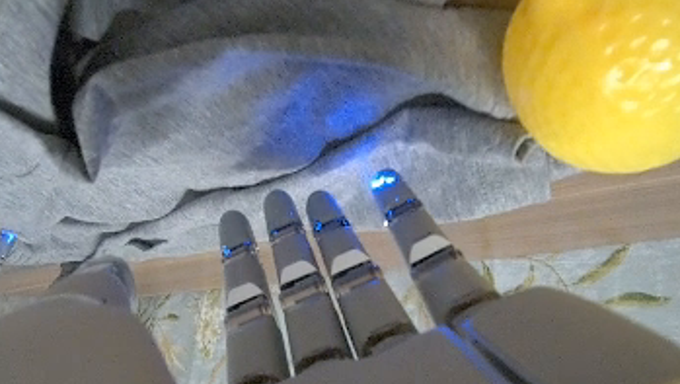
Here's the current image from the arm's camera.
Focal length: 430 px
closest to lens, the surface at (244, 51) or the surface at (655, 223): the surface at (244, 51)
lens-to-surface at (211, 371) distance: 664 mm
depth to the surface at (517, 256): 494 mm
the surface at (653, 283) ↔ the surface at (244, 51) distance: 449 mm
